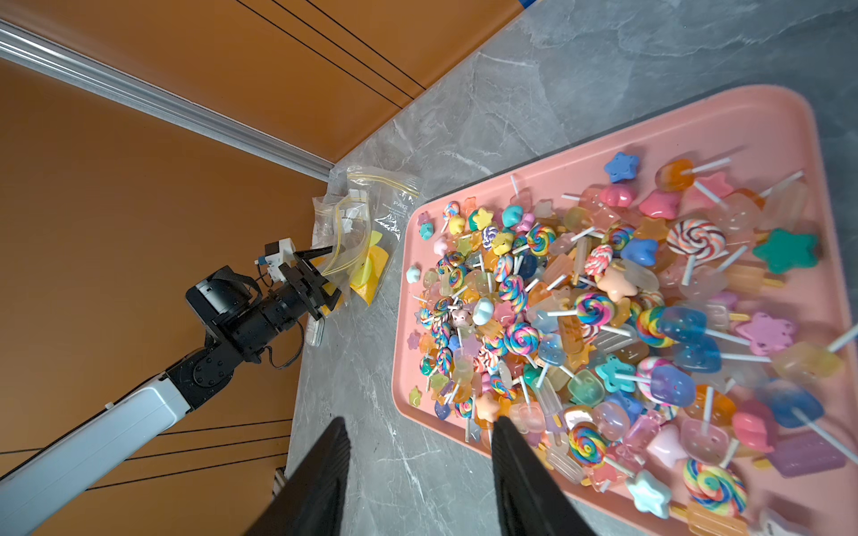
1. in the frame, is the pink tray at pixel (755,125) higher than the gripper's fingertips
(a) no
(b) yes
(b) yes
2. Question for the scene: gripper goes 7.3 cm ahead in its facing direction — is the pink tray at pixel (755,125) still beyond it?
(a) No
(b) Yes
(b) Yes
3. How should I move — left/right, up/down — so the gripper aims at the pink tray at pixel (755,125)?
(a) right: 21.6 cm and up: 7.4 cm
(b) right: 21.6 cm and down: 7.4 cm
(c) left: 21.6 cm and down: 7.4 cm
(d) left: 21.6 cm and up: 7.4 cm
(a) right: 21.6 cm and up: 7.4 cm
